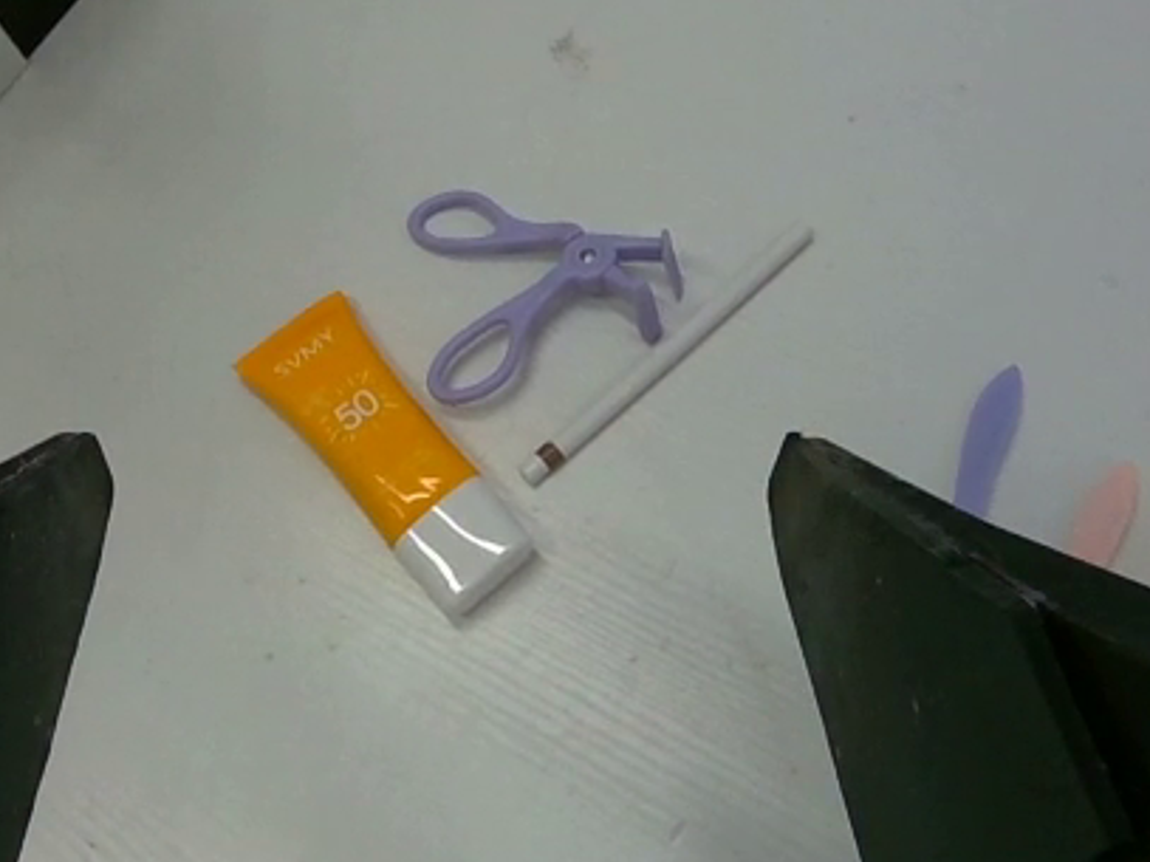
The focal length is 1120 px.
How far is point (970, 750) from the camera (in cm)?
9.1
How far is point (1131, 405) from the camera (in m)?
0.325
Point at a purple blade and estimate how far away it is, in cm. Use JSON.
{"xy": [996, 414], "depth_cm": 33.1}
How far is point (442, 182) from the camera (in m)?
0.409
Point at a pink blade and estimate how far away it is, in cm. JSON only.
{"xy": [1103, 521], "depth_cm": 31.1}
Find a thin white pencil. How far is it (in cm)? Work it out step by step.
Location: (795, 238)
Edge pixels: (524, 479), (809, 230)
Apparent size = √((809 - 524)² + (479 - 230)²) = 378 px
Actual size ≈ 12.6 cm
Distance from the camera = focal length · actual size / apparent size = 1120 · 12.6 / 378 = 37.3 cm
